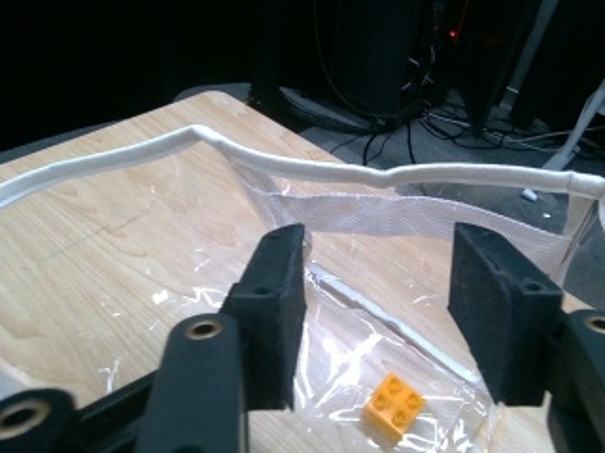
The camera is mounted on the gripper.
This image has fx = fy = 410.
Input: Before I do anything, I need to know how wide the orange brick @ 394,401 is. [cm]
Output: ~3.1 centimeters
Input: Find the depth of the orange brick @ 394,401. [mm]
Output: ~283 millimeters
